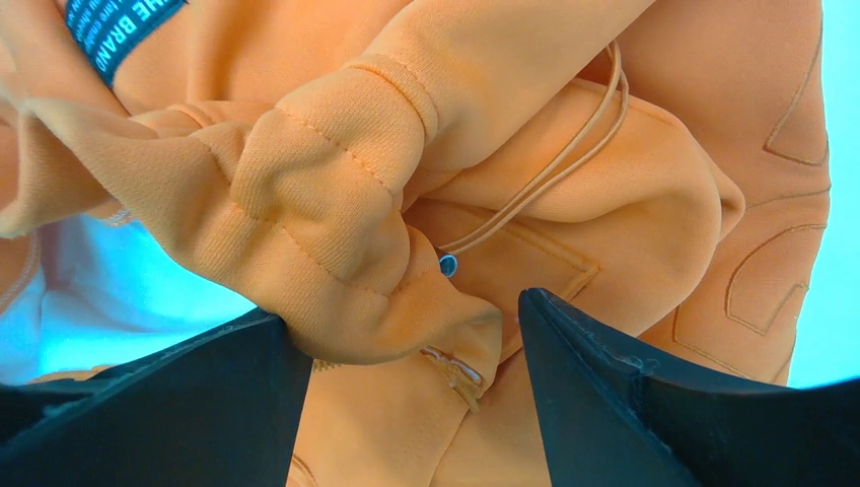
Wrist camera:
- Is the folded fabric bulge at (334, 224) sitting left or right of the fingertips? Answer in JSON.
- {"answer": "left"}
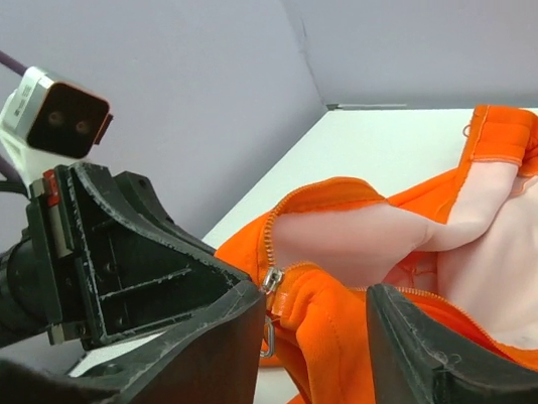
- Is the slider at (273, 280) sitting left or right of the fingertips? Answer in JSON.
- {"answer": "left"}
